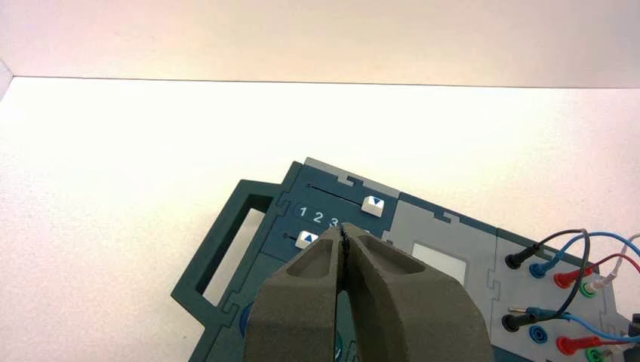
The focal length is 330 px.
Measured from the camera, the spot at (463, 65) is 0.511 m away.
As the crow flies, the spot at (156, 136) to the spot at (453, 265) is 0.386 m.
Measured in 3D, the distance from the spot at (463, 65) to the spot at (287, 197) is 0.383 m.
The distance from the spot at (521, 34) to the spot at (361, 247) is 0.515 m.
